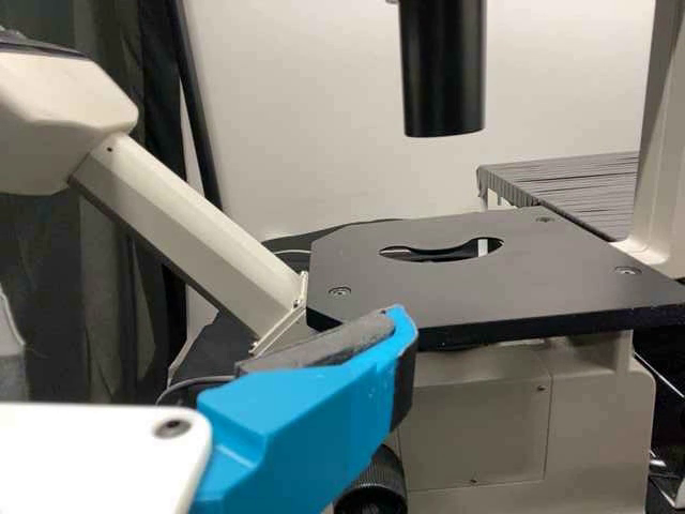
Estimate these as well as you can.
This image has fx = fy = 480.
Looking at point (566, 97) and point (640, 438), what sits nearer the lens is point (640, 438).
The distance separating point (386, 99) and point (245, 27) is roughly 339mm.
The distance from point (286, 135) to point (503, 79) is 494mm.
In camera coordinates, point (503, 79) has a depth of 1057mm.
The difference in camera distance, point (286, 135) minus point (475, 418), is 837mm.
Point (245, 27) appears at a camera distance of 1037mm.
In camera coordinates, point (386, 99) has a depth of 1074mm.
